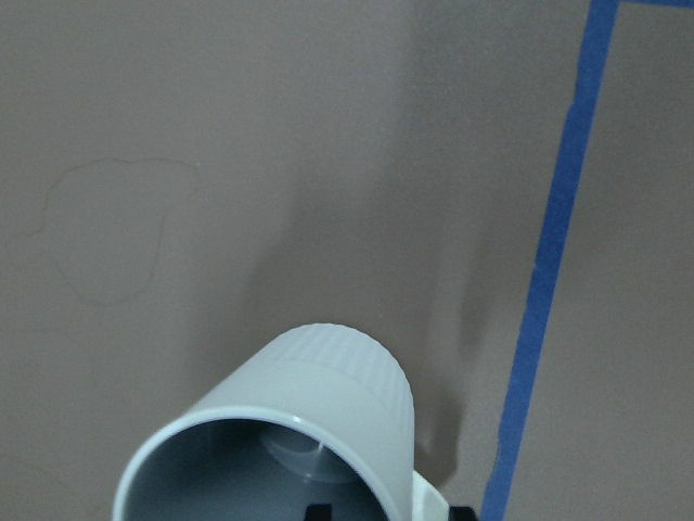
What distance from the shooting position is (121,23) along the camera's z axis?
219 mm

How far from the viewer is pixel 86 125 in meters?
0.228

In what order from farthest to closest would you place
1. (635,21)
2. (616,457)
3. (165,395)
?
(165,395) → (616,457) → (635,21)

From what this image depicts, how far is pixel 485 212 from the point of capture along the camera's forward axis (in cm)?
20.5

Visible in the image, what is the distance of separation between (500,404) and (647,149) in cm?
11.8

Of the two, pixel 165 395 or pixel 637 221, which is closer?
pixel 637 221

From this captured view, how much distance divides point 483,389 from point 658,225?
0.095 m

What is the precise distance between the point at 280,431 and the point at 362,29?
176 millimetres

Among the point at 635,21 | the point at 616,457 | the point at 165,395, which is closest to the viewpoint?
the point at 635,21

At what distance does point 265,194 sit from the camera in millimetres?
219

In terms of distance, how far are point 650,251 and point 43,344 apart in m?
0.278

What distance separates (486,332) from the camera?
211mm

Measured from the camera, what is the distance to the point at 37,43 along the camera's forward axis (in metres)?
0.227

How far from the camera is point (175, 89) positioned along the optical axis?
8.62 inches

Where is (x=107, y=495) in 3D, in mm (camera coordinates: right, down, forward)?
(-122, 120, 254)

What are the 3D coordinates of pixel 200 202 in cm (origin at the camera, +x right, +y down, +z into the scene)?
(-6.6, -2.5, 22.4)

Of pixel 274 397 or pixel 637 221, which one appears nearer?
pixel 274 397

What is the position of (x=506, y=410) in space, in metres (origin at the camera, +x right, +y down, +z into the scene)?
(0.068, 0.065, 0.214)

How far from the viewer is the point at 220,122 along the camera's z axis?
0.218 m

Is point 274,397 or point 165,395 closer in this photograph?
point 274,397

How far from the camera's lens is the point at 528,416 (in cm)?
21.3

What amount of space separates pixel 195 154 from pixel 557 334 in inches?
6.80

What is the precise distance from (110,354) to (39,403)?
0.165 feet
